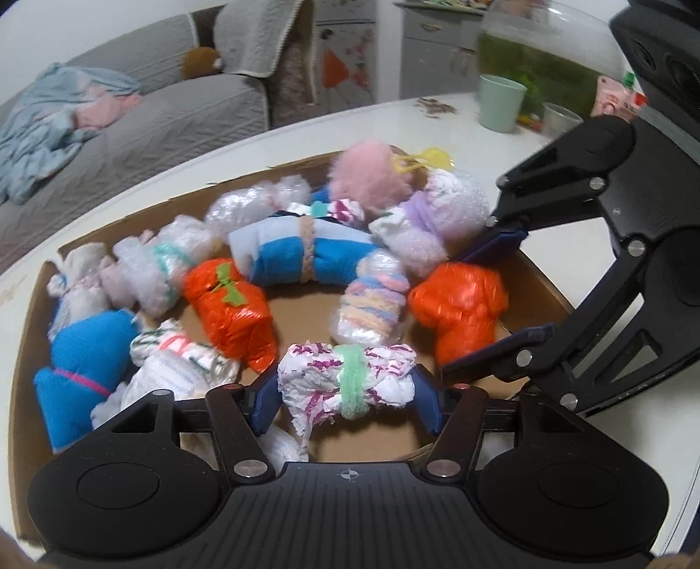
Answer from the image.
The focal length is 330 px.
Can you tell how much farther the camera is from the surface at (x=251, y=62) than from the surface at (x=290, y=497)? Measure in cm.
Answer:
It's 80.4 centimetres farther away.
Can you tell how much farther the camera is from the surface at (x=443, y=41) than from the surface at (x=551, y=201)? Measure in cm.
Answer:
It's 92.1 centimetres farther away.
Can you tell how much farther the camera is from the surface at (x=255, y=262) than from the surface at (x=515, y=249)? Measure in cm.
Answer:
It's 2.9 centimetres farther away.
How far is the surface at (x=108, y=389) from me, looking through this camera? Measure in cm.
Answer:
Roughly 14.0 centimetres from the viewpoint.
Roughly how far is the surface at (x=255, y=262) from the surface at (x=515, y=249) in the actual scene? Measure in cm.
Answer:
14.0 centimetres or so.
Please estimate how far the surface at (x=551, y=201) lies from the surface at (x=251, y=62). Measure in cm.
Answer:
Around 111.4 centimetres.
